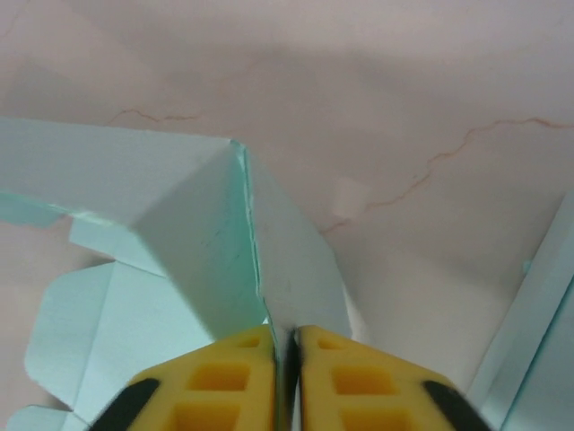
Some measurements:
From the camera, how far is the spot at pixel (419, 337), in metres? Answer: 0.155
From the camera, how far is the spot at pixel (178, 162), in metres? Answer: 0.092
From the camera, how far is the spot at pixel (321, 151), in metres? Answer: 0.190
